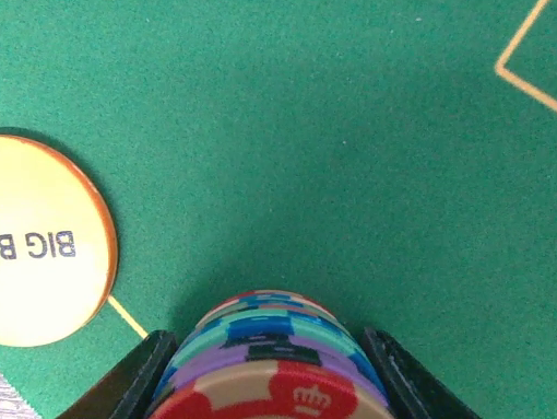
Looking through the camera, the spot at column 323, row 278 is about 9 cm away.
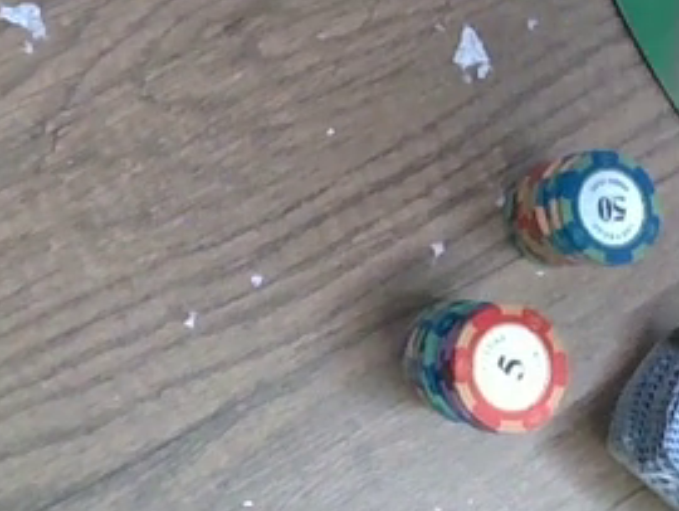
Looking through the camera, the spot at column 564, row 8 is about 39 cm away.
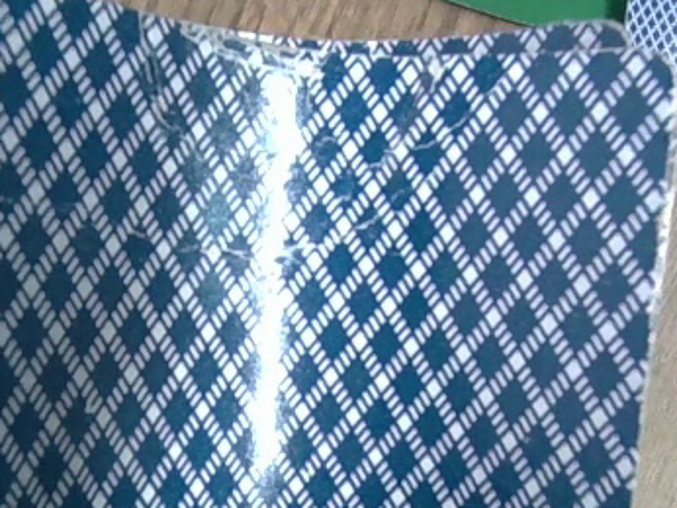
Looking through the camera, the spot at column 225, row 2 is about 26 cm away.
